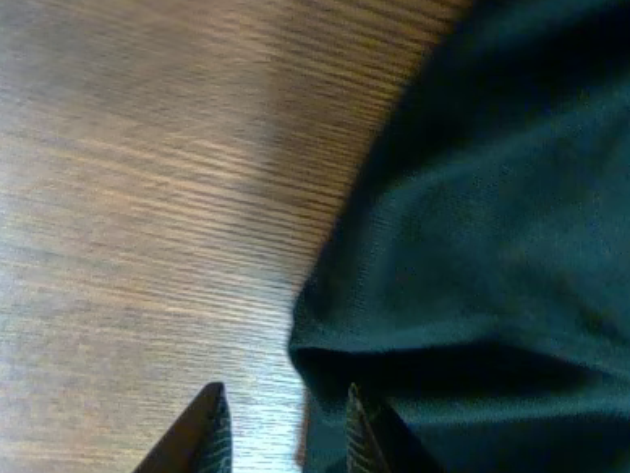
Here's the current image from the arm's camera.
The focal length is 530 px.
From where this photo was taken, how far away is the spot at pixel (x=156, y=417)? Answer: ~0.163 m
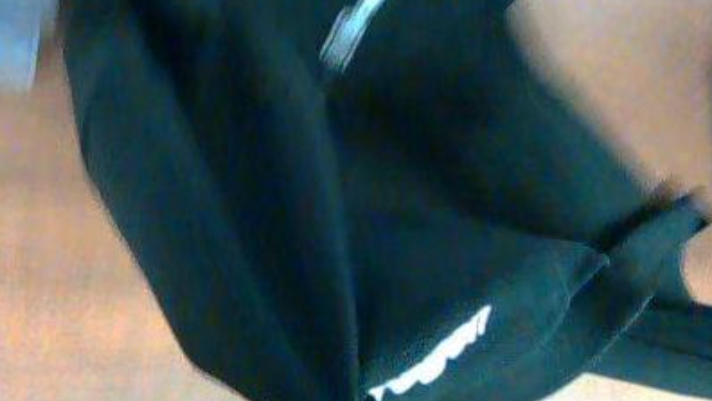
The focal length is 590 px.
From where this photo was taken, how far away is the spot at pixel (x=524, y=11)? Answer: ~0.519 m
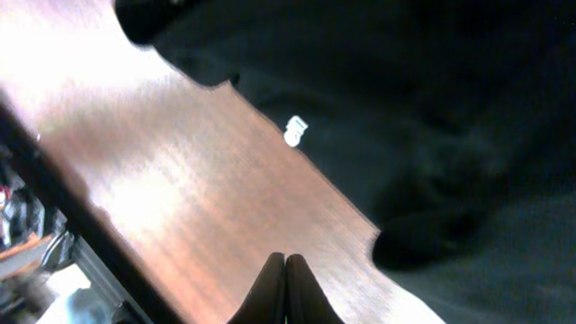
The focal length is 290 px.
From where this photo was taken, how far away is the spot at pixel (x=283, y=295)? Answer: ~0.068 m
